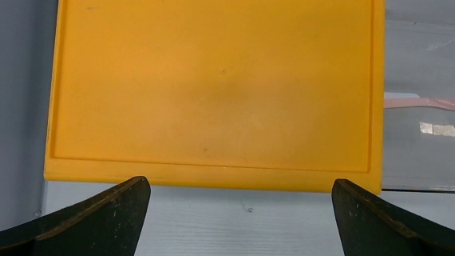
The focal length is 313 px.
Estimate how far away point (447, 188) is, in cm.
45.3
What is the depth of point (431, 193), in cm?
45.1
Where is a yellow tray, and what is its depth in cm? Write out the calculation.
Location: (216, 70)
Endpoints: (53, 63), (383, 79)
Size in pixels = √((383 - 53)² + (79 - 63)²) = 330 px
True size ≈ 22.8 cm
Distance from the camera = focal length × true size / size in pixels = 313 × 22.8 / 330 = 21.6 cm
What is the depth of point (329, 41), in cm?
22.2
